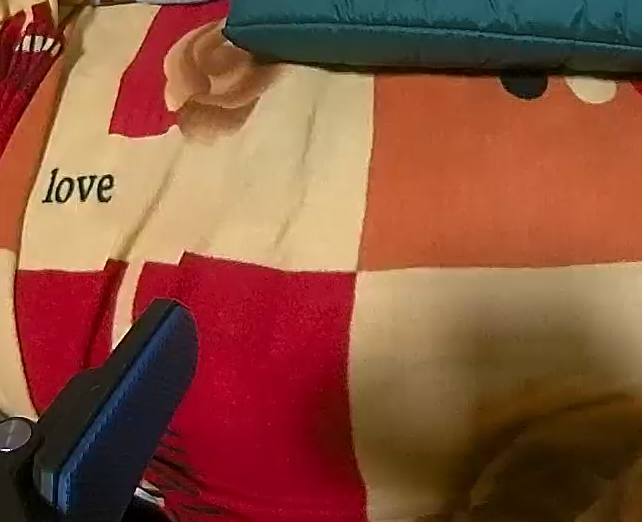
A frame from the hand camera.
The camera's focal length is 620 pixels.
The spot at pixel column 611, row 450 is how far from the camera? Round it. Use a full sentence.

The spot at pixel column 611, row 450 lies at roughly 0.24 meters from the camera.

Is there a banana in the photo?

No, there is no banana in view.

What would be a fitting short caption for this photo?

Gripper over a patterned bedspread

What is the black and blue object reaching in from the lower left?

It is a finger of the gripper.

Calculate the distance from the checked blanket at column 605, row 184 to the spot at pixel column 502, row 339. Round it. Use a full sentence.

Measured in 3D, the distance from the checked blanket at column 605, row 184 to the spot at pixel column 502, row 339 is 0.10 meters.

